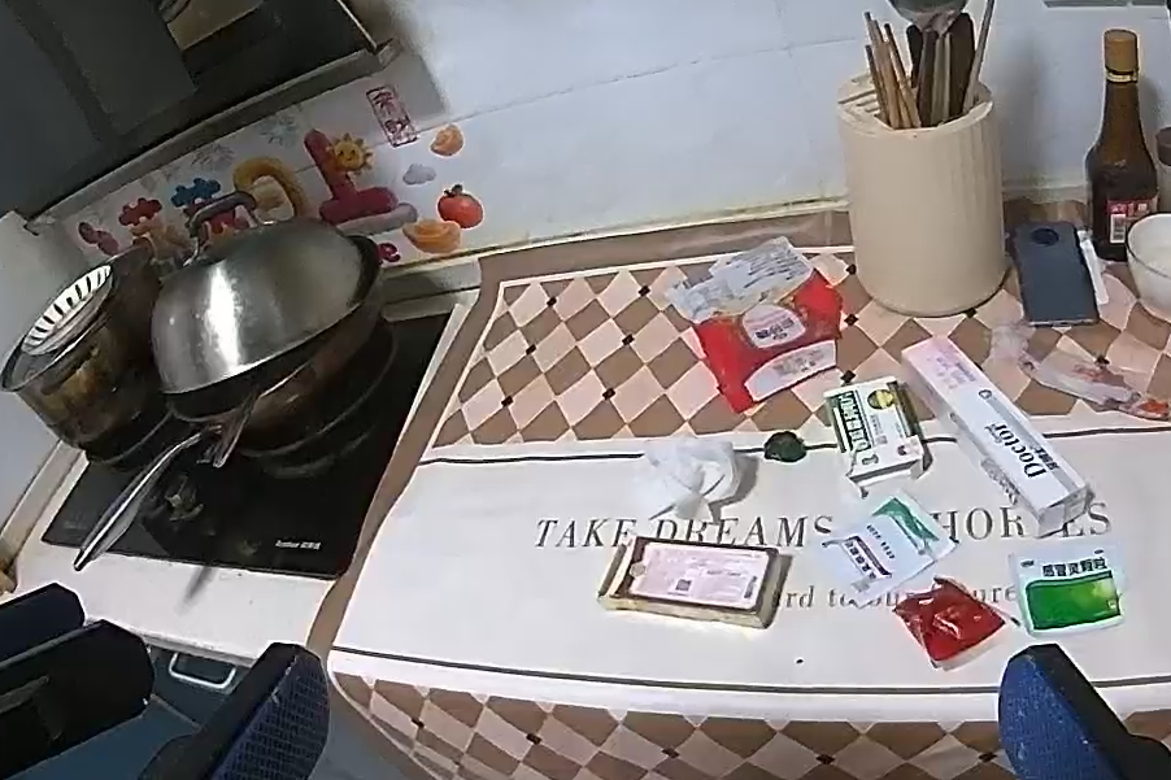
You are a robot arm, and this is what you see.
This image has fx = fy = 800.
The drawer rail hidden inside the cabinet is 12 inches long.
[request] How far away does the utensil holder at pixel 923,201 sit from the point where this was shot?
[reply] roughly 65.7 centimeters
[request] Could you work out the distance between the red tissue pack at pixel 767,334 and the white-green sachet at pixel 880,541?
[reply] roughly 27.2 centimeters
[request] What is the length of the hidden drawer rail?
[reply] 12 inches
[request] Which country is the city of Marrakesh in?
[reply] Morocco
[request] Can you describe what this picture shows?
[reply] A kitchen counter with pots on a black cooktop at the left and a table covering on the right holding small boxes, packets, a crumpled tissue, a utensil holder, a phone and a bottle.
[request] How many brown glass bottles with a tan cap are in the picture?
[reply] One
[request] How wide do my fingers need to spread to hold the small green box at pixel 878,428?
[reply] roughly 7.2 centimeters
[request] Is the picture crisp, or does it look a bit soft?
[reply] A bit soft
